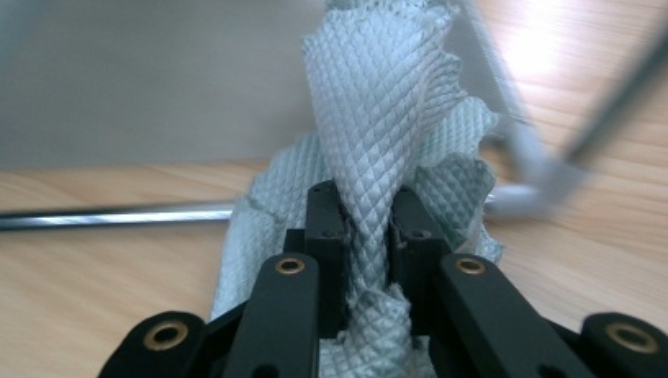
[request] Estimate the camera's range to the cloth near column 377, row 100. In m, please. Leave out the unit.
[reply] 0.081
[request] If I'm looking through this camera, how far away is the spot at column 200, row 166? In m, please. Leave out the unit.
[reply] 0.141
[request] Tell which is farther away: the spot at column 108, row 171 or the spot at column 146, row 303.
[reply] spot at column 108, row 171
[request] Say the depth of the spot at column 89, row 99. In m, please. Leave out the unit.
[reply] 0.165
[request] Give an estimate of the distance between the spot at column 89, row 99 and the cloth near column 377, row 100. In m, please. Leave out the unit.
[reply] 0.152
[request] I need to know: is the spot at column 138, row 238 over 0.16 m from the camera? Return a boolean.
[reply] false
